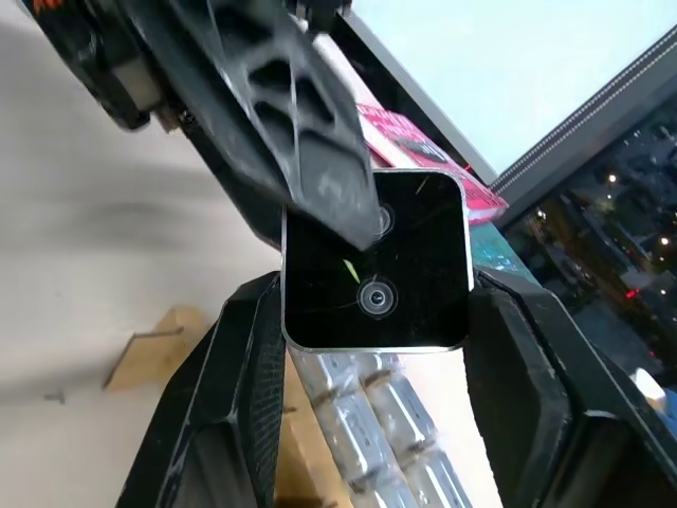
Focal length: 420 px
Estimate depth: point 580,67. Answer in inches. Somewhere near 27.7 inches.
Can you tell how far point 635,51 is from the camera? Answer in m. It's roughly 0.670 meters from the lens.
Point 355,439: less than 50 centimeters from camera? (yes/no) yes
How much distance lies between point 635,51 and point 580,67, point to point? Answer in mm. Best guess: 78 millimeters.
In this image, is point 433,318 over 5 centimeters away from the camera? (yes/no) yes
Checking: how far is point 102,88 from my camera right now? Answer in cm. Roughly 10.7 centimeters from the viewpoint.
